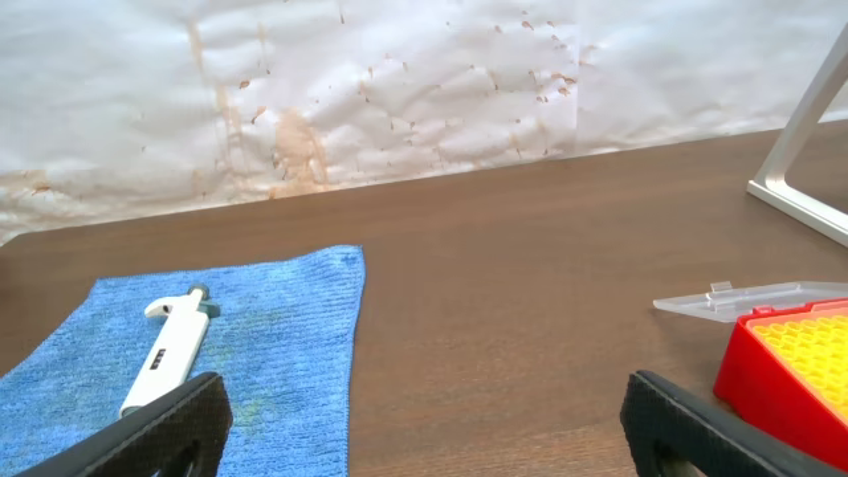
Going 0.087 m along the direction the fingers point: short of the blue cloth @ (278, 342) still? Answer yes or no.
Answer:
Yes
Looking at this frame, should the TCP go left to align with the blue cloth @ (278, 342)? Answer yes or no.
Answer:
Yes
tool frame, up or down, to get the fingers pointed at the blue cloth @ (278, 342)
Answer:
Down
